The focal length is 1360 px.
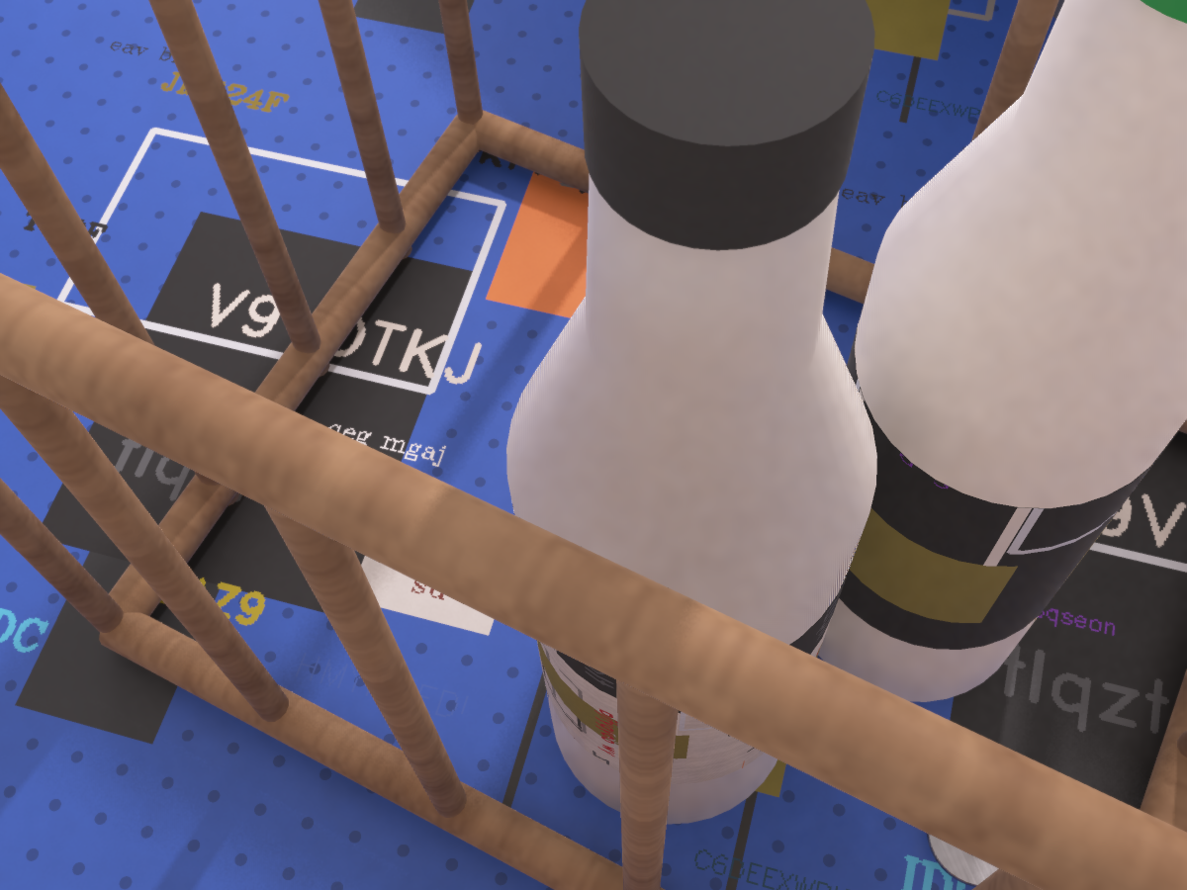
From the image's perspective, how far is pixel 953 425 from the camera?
0.740 ft

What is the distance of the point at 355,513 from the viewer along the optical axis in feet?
0.503

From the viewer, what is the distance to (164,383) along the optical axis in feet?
0.527

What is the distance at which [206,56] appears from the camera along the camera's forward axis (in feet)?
0.915

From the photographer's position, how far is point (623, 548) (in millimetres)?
198

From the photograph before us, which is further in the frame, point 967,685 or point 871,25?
point 967,685

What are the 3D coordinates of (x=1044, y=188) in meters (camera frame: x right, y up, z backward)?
(0.064, 0.037, -0.193)

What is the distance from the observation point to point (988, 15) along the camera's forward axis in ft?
1.469

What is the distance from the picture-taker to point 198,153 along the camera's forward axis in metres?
0.429

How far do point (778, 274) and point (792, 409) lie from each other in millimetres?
33

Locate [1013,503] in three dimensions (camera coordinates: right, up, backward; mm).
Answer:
(74, -10, -238)

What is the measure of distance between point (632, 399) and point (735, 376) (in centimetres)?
1.6

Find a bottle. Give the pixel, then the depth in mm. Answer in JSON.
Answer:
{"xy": [704, 348], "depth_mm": 163}

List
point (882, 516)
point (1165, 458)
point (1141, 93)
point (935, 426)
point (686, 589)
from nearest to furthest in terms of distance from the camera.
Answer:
1. point (1141, 93)
2. point (686, 589)
3. point (935, 426)
4. point (882, 516)
5. point (1165, 458)

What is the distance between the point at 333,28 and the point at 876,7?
20.6 centimetres

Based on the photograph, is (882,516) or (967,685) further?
(967,685)

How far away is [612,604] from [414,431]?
24.1 centimetres

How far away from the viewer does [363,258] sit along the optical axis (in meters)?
0.392
